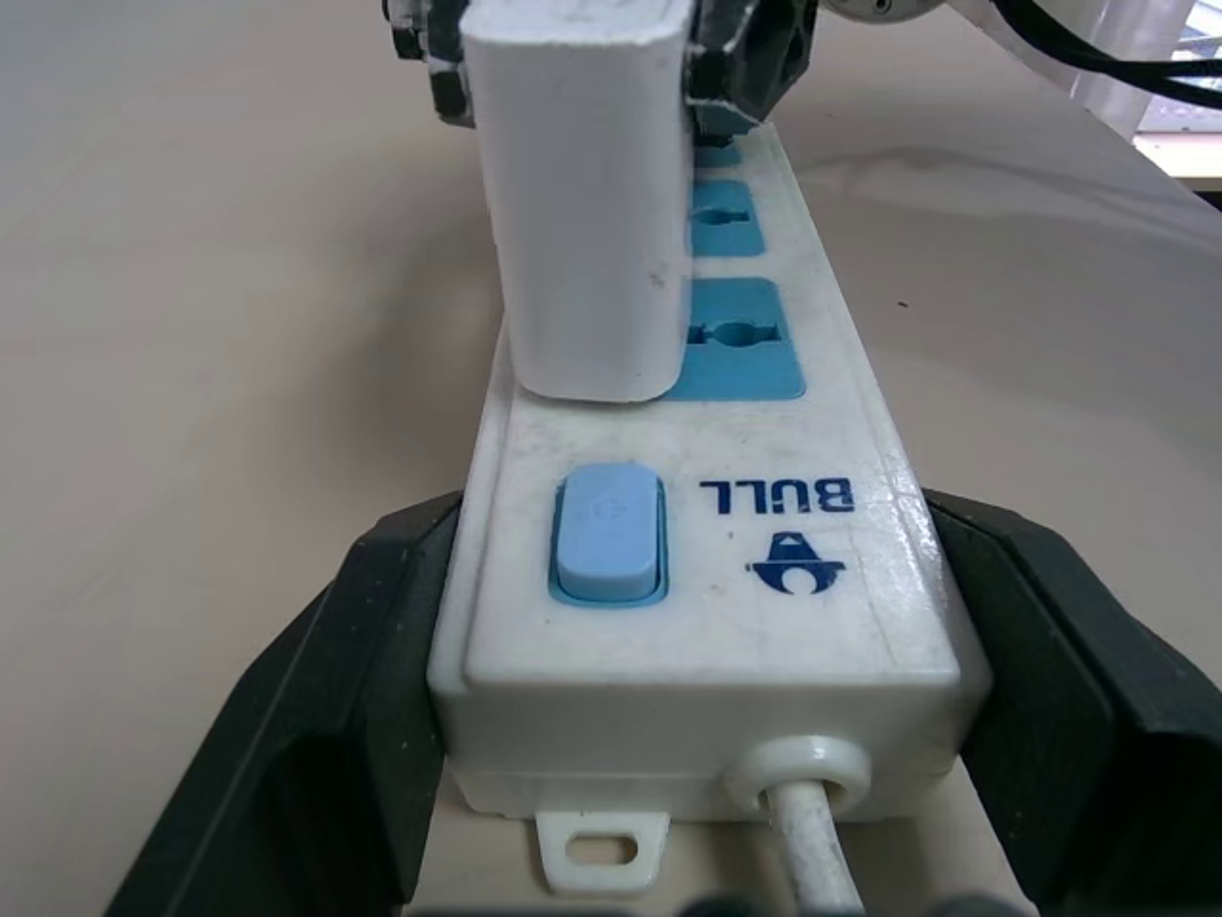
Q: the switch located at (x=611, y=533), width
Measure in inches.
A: 0.5 in
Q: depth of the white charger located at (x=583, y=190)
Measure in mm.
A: 76 mm
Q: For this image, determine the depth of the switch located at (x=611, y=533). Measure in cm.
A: 8.3 cm
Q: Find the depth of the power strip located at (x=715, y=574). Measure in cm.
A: 8.2 cm
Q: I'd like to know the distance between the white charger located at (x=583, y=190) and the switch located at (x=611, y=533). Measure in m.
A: 0.036 m
